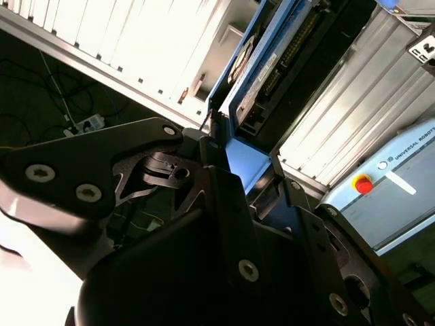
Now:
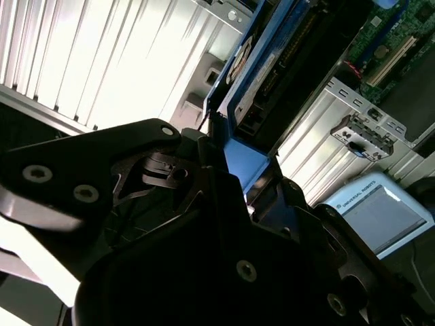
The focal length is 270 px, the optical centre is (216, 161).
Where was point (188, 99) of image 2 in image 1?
[231, 24]
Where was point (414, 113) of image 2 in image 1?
out of view
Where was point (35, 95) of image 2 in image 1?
[53, 29]
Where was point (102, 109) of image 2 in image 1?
[129, 44]
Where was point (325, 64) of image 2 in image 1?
moved
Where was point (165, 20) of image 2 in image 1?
out of view
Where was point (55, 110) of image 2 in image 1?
[76, 46]
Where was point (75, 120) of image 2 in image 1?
[98, 59]
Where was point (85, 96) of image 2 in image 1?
[111, 27]
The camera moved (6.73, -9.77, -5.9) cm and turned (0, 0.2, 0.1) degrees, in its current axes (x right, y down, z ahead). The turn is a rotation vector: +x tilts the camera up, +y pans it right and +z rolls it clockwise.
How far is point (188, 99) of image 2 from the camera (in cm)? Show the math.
Match in image 1: (231, 24)
Lens distortion: small
With the camera's turn undone = (231, 24) rotated by (0, -0.2, -0.1) degrees = (230, 24)
Parallax in y = 24 − 99 = -75 px
Pixels from centre = 24 − 161 = -137 px
Depth = (focal length × move down − pixels from centre × move ahead) ÷ parallax = (270 × (-9.77) − (-137) × (-5.9)) ÷ (-75) = (-2637.9 − 808.3) ÷ (-75) = -3446.2 ÷ (-75) = 45.9 cm
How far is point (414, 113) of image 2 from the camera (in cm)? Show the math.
Match in image 1: out of view, so can't triangulate
Depth ≈ 36.8 cm
